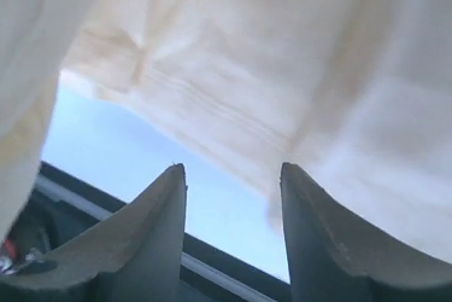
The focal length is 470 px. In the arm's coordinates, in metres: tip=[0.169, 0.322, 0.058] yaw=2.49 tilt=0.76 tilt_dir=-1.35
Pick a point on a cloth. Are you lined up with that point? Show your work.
Cloth: pixel (377, 6)
Going straight down, the gripper lands at: (304, 125)
Gap right in the picture ~ 0.024 m
Gap up in the picture ~ 0.048 m
Picture right, in the arm's axes = (cos(yaw), sin(yaw)) = (cos(2.49), sin(2.49)) = (-0.795, 0.606)
Picture up, in the arm's axes = (-sin(yaw), cos(yaw)) = (-0.606, -0.795)
Move = gap right * picture right + gap up * picture up = 0.024 * (-0.795, 0.606) + 0.048 * (-0.606, -0.795) = (-0.048, -0.024) m
Goal = tip + move = (0.169, 0.322) + (-0.048, -0.024) = (0.121, 0.298) m
Distance to move = sqrt((-0.048)**2 + (-0.024)**2) = 0.054 m
Lined up (within 0.02 m)? 0.054 >= 0.02, so no
